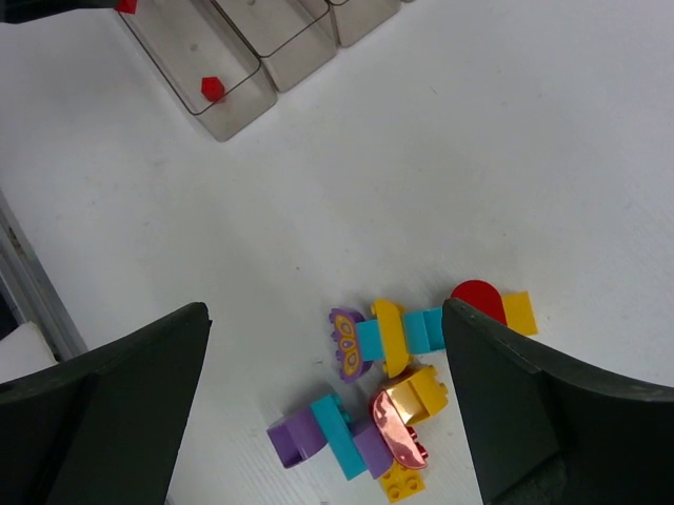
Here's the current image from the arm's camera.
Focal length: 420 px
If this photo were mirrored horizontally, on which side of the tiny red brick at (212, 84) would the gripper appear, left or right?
Left.
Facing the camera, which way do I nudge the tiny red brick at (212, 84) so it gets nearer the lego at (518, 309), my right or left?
Left.
